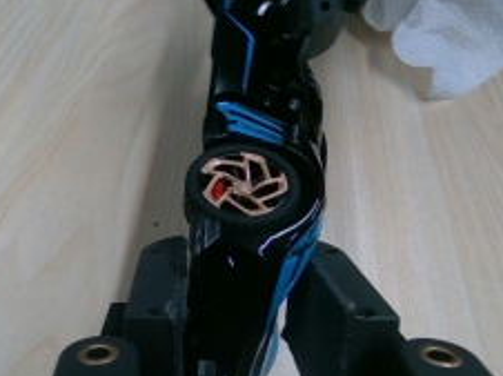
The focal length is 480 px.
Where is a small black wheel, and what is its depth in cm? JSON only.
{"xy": [243, 181], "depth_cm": 8.6}
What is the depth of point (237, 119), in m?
0.102
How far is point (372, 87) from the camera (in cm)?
23.0
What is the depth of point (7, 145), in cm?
18.5
